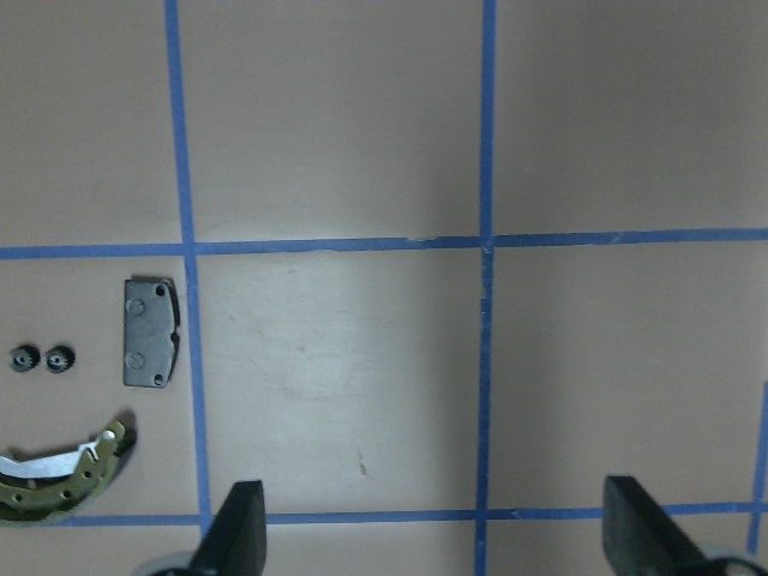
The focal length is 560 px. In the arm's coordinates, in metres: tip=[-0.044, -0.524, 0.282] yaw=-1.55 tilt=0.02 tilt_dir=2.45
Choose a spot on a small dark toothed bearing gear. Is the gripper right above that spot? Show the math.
Small dark toothed bearing gear: pixel (60, 359)
Going straight down, the gripper lands at: (408, 314)
Error right in the image ≈ -0.287 m
Error up in the image ≈ -0.031 m
Image right, in the arm's axes = (cos(yaw), sin(yaw)) = (cos(-1.55), sin(-1.55)) = (0.021, -1.000)
Image up, in the arm's axes = (-sin(yaw), cos(yaw)) = (1.000, 0.021)
Move = error right × image right + error up × image up = -0.287 × (0.021, -1.000) + (-0.031) × (1.000, 0.021) = (-0.037, 0.286) m
New position = tip + move = (-0.044, -0.524) + (-0.037, 0.286) = (-0.081, -0.238) m
Length of the move = √((-0.037)² + 0.286²) = 0.288 m
Lined up (within 0.02 m)? 0.288 ≥ 0.02, so no
